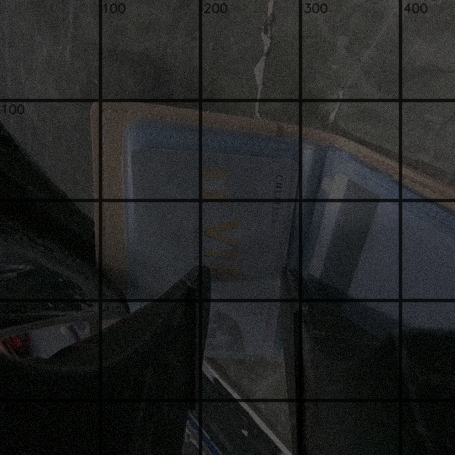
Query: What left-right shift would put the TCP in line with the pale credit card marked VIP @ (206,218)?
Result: Left 1.3 cm.
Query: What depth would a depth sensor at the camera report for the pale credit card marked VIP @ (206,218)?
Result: 14.1 cm.
